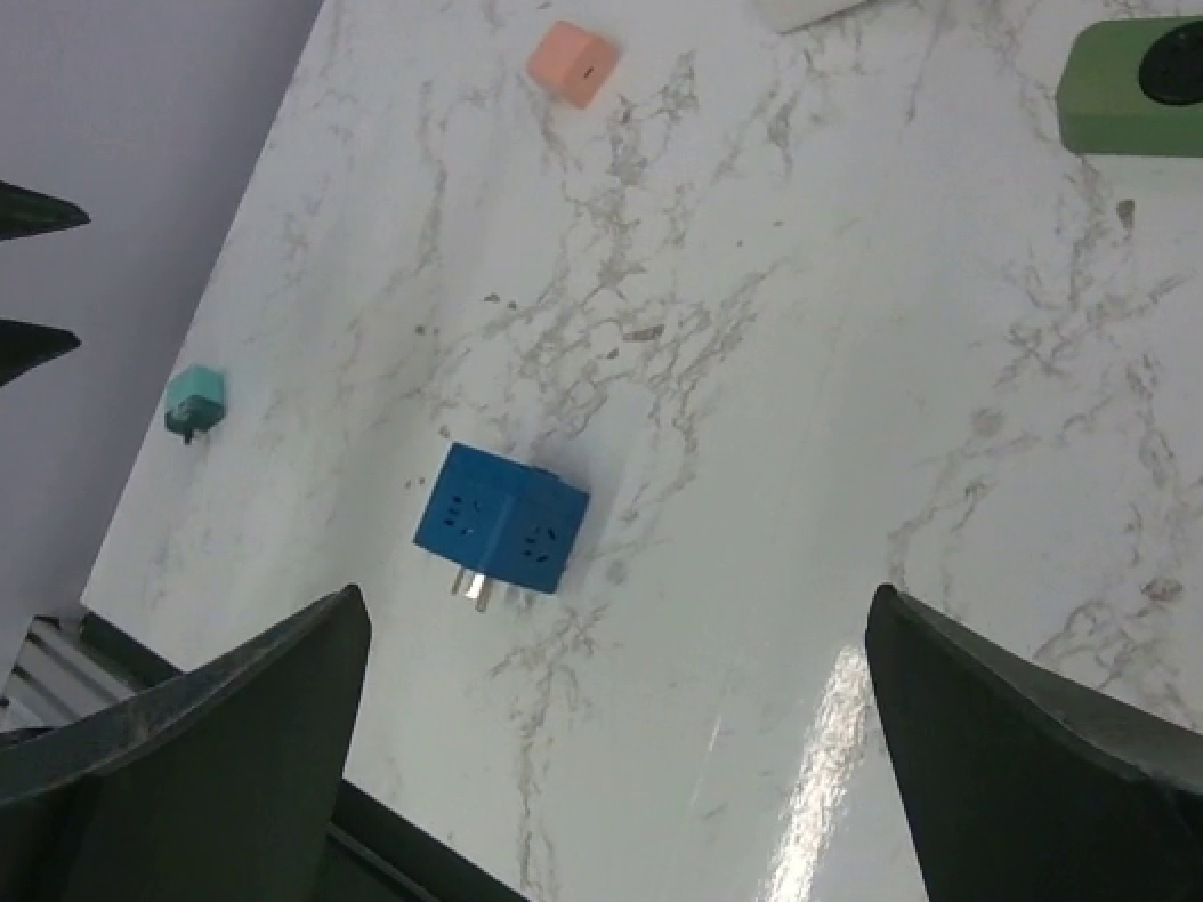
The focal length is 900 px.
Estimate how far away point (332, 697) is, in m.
0.133
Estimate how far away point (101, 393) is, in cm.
77.6
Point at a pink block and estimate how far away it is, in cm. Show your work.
Location: (571, 62)
Edge pixels: (541, 41), (602, 82)
Span in the image = √((602 - 541)² + (82 - 41)²) = 73 px
Actual span ≈ 4.7 cm
Depth = focal length · actual span / span in the image = 900 · 4.7 / 73 = 57.9 cm
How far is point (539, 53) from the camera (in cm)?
57.3
